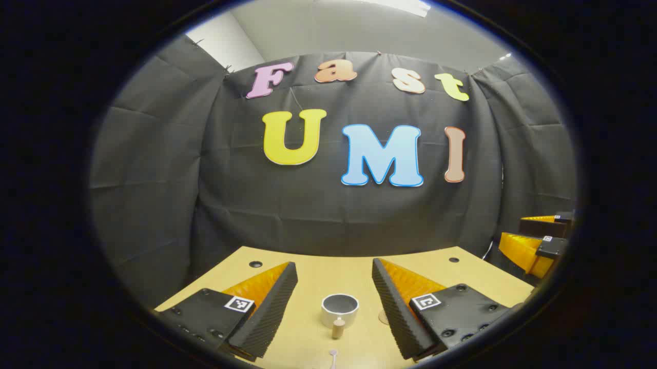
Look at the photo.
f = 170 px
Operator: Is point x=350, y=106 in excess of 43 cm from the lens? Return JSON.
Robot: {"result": true}
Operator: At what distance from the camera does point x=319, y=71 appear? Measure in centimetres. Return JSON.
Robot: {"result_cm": 59}
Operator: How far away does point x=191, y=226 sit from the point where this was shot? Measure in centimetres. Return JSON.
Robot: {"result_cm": 63}
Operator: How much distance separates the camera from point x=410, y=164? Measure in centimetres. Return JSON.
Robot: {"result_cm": 58}
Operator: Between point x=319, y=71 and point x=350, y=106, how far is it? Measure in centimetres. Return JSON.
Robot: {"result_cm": 28}
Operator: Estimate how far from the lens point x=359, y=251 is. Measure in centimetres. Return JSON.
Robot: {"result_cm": 62}
